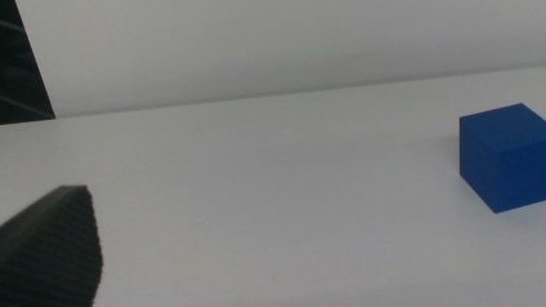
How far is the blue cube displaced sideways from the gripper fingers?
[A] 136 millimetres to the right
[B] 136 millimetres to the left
[A] 136 millimetres to the right
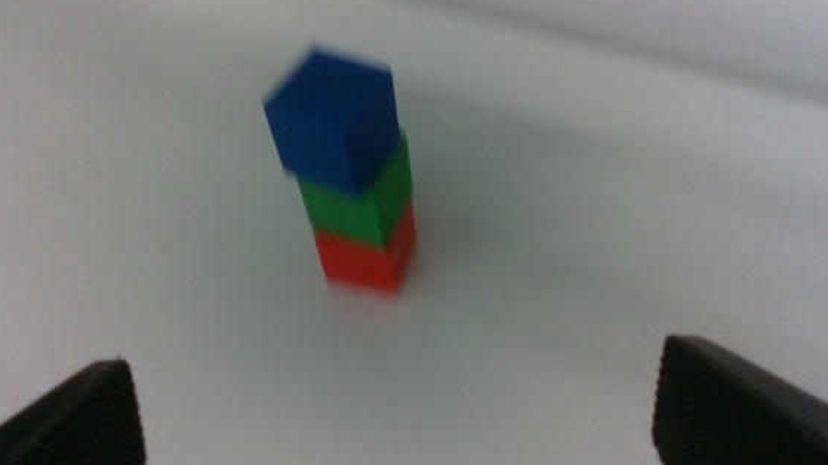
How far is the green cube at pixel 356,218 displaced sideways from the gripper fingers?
17 millimetres to the left.
